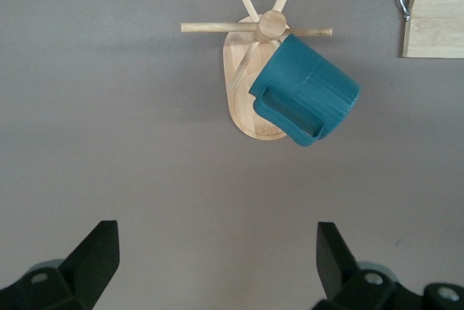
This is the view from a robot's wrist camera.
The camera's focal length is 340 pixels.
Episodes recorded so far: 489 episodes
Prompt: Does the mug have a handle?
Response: Yes, the mug has a handle.

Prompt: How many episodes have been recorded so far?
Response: 489 episodes

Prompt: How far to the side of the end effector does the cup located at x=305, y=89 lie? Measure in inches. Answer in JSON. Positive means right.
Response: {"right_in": 3.1}

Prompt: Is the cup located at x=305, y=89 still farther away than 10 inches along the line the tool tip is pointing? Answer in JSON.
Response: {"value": false}

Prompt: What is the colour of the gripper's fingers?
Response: Black

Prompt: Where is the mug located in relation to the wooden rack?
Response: The mug is hanging on one of the pegs of the wooden rack.

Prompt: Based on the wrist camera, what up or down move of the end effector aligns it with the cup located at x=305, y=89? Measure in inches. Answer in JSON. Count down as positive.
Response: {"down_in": -2.9}

